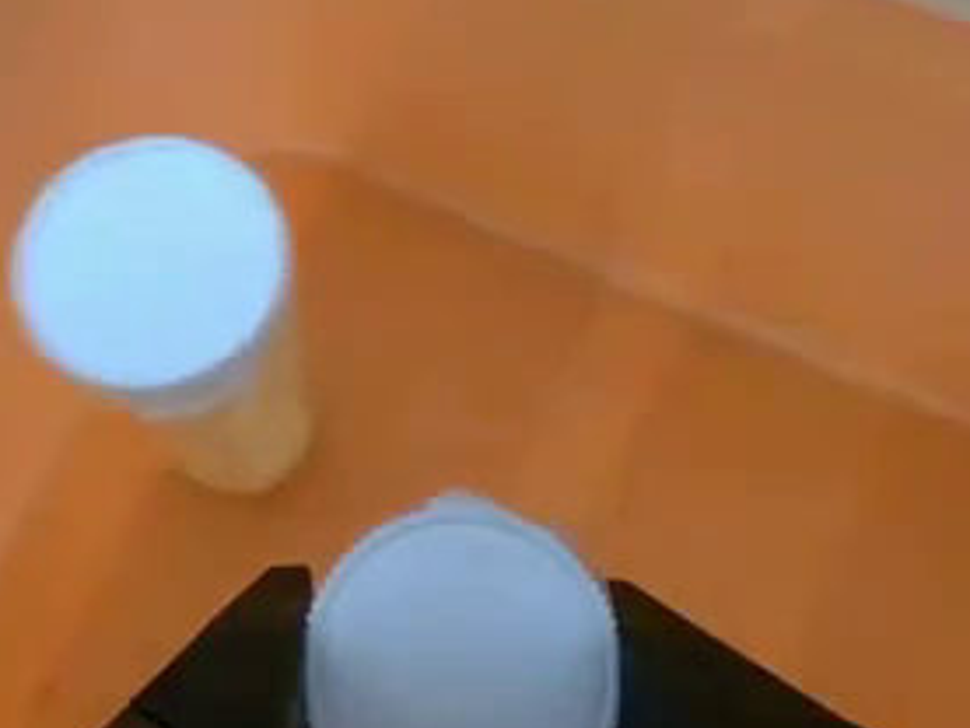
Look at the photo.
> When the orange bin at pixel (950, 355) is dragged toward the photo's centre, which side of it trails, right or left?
Right
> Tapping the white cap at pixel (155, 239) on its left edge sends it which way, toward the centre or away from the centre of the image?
Toward the centre
